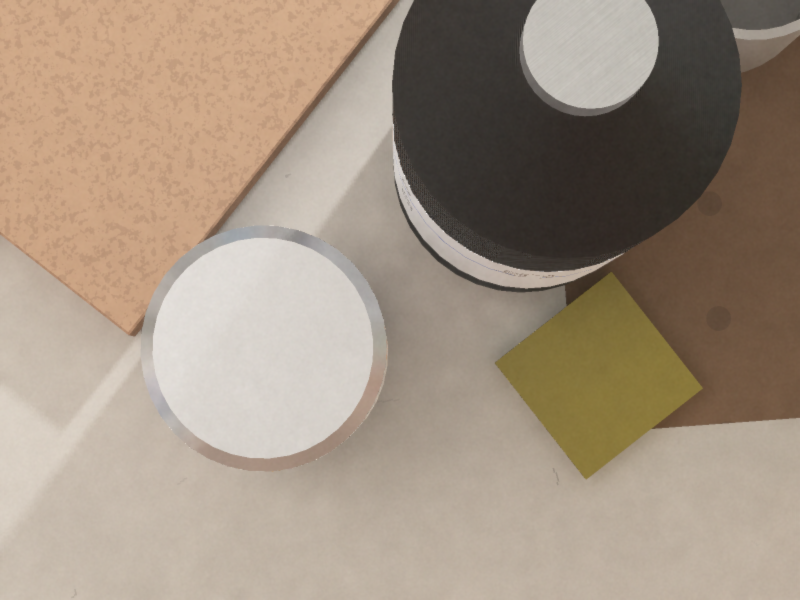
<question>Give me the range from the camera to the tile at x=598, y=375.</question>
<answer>Depth: 86.6 cm.</answer>
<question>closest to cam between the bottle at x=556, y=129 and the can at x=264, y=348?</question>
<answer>The bottle, it seems.</answer>
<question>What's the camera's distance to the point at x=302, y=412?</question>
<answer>About 76.2 cm from the camera.</answer>
